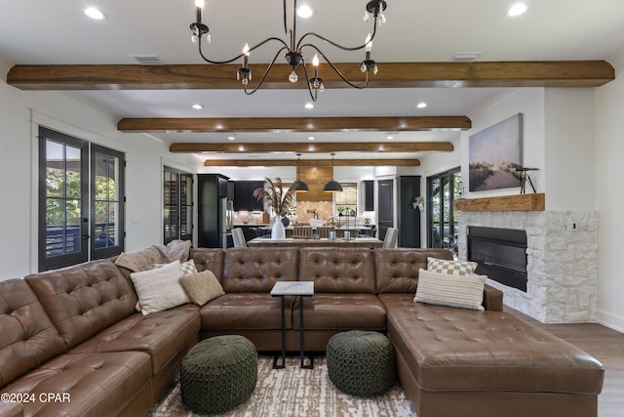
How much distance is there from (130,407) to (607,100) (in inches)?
202

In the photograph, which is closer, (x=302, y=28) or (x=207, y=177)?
(x=302, y=28)

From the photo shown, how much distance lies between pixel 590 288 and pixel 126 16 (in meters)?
5.43

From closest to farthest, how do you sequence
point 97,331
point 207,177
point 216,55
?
point 97,331 < point 216,55 < point 207,177

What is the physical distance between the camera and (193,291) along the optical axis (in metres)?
2.69

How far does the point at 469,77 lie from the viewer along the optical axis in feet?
9.96

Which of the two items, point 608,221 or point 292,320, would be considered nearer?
point 292,320

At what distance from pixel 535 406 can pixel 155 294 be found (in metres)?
2.85

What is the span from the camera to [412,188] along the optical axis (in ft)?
27.7

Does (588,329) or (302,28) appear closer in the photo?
(302,28)

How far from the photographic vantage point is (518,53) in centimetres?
288

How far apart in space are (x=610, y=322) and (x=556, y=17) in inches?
127

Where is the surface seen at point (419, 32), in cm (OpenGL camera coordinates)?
(95, 155, -254)

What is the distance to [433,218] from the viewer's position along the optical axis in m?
7.82

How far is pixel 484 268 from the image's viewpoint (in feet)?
14.7

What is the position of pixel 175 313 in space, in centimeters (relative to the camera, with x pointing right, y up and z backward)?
(-114, -88, -241)

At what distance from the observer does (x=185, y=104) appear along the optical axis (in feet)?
14.0

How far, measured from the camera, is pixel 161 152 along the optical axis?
6227 millimetres

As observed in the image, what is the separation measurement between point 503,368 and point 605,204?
2.89 m

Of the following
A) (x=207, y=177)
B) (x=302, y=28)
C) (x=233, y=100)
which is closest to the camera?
(x=302, y=28)

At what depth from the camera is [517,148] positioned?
147 inches

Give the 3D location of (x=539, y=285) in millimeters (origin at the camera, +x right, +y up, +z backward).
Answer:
(2691, -911, -3412)

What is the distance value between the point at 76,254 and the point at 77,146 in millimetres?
1466
